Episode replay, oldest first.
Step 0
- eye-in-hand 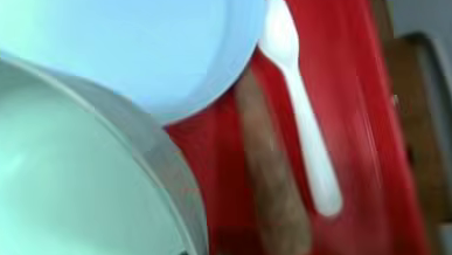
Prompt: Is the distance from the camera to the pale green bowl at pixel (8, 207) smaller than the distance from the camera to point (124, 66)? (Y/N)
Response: Y

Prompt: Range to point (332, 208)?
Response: The camera sees point (332, 208) at a depth of 0.254 m.

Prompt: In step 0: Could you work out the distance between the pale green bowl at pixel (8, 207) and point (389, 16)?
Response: The actual distance between the pale green bowl at pixel (8, 207) and point (389, 16) is close to 0.289 m.

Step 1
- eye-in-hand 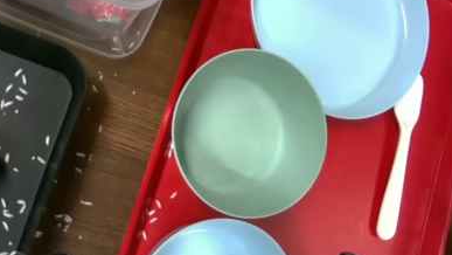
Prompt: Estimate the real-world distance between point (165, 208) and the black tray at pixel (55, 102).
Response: The Euclidean distance from point (165, 208) to the black tray at pixel (55, 102) measures 0.112 m.

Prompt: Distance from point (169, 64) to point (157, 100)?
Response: A straight line from point (157, 100) to point (169, 64) would be 0.030 m long.

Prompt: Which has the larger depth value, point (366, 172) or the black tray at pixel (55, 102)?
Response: Seen from the camera, of point (366, 172) and the black tray at pixel (55, 102) the further one is point (366, 172).

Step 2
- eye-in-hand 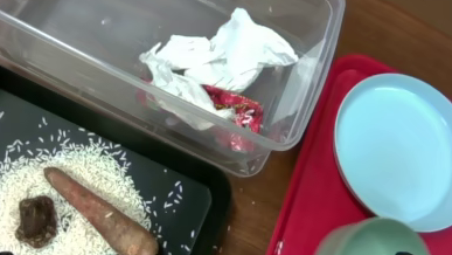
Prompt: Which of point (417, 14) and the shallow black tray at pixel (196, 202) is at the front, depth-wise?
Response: In the comparison between point (417, 14) and the shallow black tray at pixel (196, 202), the closer to the camera is the shallow black tray at pixel (196, 202).

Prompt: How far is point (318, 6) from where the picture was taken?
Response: By my estimate, point (318, 6) is 0.387 m from the camera.

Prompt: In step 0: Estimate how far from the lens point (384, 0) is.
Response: The range from the camera to point (384, 0) is 0.299 m.

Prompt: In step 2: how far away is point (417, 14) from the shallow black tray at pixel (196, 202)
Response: The shallow black tray at pixel (196, 202) and point (417, 14) are 0.399 m apart.

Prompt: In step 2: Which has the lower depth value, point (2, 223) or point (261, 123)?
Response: Measured from the camera, the closer of point (2, 223) and point (261, 123) is point (2, 223).

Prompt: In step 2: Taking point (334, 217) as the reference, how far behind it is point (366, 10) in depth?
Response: Along the optical axis, point (366, 10) lies beyond point (334, 217) by 0.109 m.

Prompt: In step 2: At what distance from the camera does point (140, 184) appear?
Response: The range from the camera to point (140, 184) is 0.365 m.

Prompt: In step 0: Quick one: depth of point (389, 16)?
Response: The image puts point (389, 16) at a depth of 0.300 m.

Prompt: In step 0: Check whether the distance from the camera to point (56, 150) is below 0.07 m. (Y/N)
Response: N

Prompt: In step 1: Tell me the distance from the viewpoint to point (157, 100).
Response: The depth of point (157, 100) is 0.293 m.

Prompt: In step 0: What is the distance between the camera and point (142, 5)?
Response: Point (142, 5) has a depth from the camera of 0.234 m.

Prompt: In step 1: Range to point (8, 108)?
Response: In camera coordinates, point (8, 108) has a depth of 0.253 m.

